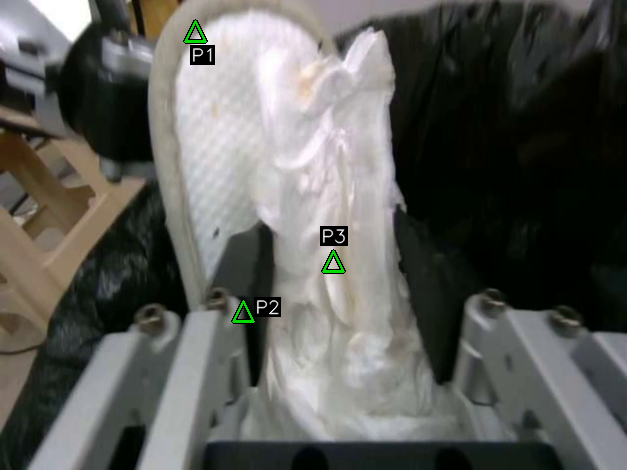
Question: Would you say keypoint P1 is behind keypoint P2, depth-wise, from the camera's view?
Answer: yes

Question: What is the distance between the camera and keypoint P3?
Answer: 4.2 inches

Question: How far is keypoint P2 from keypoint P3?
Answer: 1.5 inches

